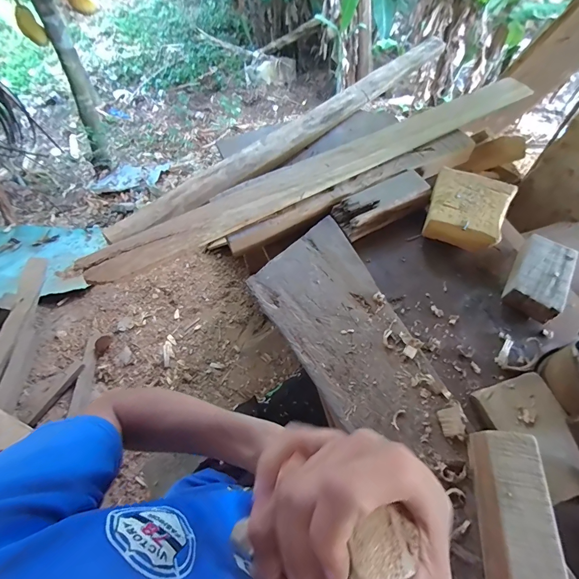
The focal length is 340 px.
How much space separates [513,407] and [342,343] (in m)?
0.20

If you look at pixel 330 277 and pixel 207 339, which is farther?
pixel 207 339

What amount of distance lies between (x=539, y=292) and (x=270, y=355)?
2.970 feet

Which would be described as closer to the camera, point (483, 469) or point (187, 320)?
point (483, 469)

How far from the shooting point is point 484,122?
2.851 ft

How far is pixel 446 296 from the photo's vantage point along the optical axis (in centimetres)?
47.6

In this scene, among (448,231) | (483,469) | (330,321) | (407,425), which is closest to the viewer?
(483,469)

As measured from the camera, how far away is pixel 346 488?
5.28 inches

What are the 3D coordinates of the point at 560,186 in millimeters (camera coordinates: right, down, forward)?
(537, -204, 667)

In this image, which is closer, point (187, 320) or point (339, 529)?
point (339, 529)

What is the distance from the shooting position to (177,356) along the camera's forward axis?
1252mm

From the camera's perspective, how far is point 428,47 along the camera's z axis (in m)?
0.77

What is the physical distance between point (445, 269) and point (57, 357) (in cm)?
137.4

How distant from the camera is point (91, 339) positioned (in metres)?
1.31

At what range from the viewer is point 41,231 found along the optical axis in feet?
6.76

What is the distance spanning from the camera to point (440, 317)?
462 millimetres

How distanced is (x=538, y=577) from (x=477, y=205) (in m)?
0.43

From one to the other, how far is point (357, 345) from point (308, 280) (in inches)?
4.37

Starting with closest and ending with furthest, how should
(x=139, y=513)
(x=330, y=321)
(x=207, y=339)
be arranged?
(x=139, y=513)
(x=330, y=321)
(x=207, y=339)

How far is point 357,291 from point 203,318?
1002mm

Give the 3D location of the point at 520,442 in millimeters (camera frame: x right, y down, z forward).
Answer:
(219, 145, 319)

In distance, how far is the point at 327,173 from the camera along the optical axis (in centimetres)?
54.1

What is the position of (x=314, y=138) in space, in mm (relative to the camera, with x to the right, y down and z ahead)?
(48, -291, 648)
